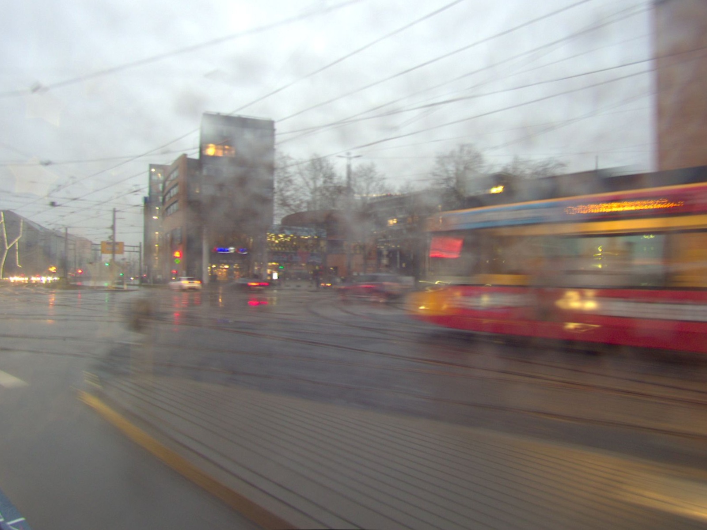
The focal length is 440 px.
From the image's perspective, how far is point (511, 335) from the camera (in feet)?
31.3

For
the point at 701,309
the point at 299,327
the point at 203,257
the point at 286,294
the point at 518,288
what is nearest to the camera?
the point at 701,309

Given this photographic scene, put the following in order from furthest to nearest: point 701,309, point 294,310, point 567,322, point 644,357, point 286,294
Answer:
point 286,294, point 294,310, point 567,322, point 644,357, point 701,309

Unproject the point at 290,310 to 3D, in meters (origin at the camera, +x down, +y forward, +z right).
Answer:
(1.91, 18.77, -2.75)

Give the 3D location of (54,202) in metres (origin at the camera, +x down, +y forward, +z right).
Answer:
(-3.69, 25.83, -18.25)

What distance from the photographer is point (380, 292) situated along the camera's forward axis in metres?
25.1

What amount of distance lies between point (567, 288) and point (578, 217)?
1.32 metres

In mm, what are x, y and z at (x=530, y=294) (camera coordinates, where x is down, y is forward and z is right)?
(583, 9104, 3556)

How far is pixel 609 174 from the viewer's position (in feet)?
27.7

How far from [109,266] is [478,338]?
53932 millimetres

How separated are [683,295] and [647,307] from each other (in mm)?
530

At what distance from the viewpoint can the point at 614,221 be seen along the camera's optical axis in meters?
8.14

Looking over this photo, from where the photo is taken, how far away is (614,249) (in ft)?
26.8

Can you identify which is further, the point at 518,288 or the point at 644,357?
the point at 518,288

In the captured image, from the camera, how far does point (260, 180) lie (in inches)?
2145

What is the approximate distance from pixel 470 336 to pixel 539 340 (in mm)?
1680

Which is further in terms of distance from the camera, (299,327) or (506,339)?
(299,327)

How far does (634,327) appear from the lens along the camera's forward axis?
26.0 ft

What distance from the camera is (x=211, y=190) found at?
5518cm

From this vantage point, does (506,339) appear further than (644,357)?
Yes

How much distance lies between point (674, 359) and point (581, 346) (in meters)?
1.49

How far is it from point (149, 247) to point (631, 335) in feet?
235

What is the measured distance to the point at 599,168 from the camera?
28.5ft
